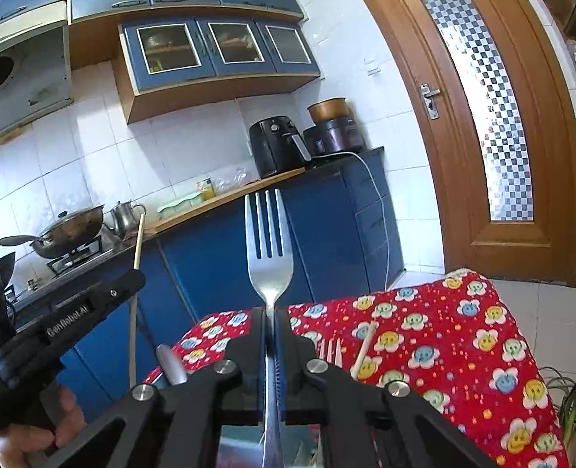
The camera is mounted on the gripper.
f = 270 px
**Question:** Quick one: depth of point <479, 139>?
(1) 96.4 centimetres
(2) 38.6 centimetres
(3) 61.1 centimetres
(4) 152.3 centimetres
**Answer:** (1) 96.4 centimetres

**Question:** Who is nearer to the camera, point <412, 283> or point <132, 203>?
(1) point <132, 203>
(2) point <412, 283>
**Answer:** (1) point <132, 203>

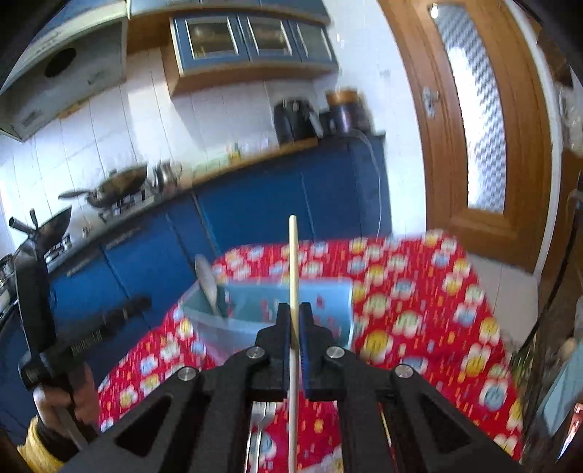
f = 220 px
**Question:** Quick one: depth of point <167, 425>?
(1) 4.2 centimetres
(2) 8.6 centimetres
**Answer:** (1) 4.2 centimetres

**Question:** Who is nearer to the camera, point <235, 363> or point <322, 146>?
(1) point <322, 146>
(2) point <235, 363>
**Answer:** (2) point <235, 363>

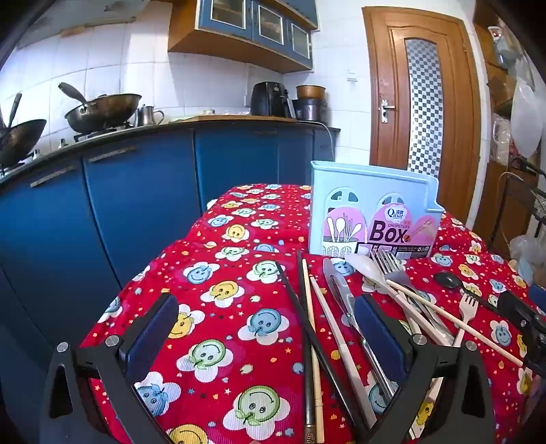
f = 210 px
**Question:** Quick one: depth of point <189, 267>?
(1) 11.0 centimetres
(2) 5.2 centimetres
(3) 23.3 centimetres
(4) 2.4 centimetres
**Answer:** (3) 23.3 centimetres

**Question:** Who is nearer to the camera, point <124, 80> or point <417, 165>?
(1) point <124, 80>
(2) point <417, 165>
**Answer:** (1) point <124, 80>

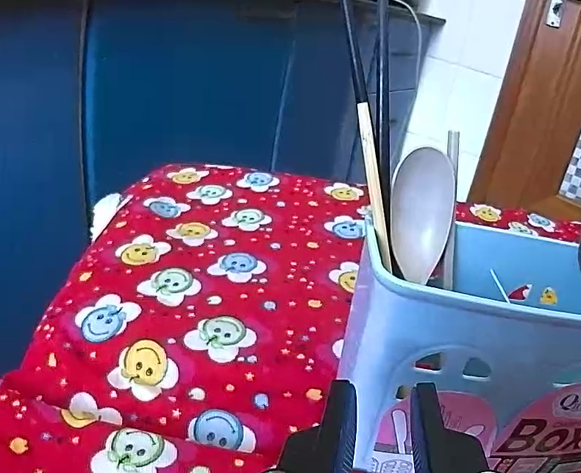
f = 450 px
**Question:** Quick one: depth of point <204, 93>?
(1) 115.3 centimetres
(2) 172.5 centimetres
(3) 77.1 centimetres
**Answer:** (3) 77.1 centimetres

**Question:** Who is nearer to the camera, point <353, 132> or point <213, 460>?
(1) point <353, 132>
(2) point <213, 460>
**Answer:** (2) point <213, 460>

